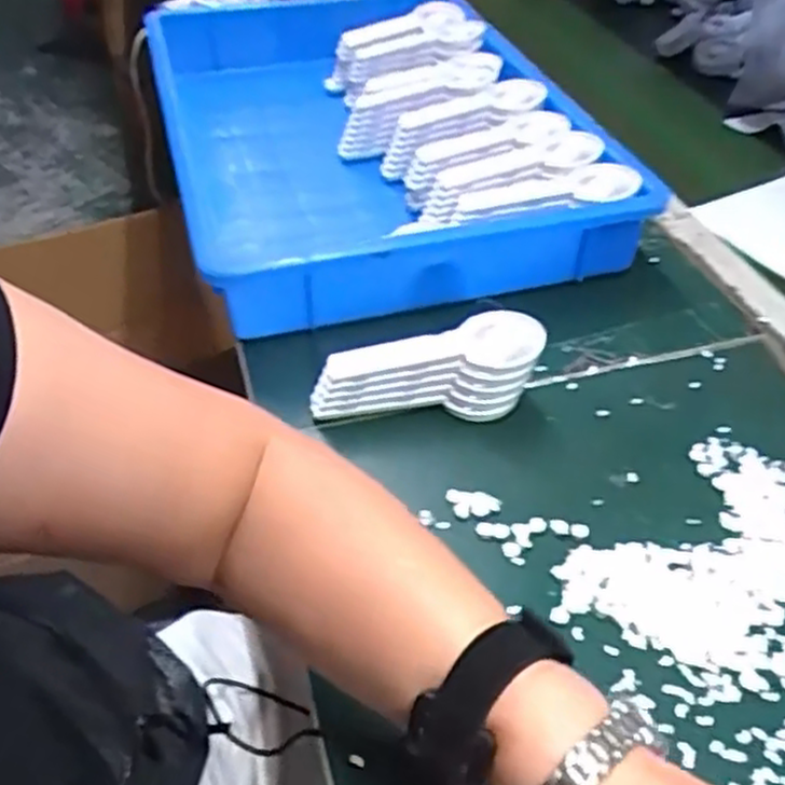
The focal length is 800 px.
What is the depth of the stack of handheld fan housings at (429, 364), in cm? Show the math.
Edge pixels: (324, 364), (536, 364)
True size ≈ 14.5 cm
Size in the image = 536 − 324 = 212 px
Depth = focal length × true size / size in the image = 800 × 14.5 / 212 = 54.7 cm
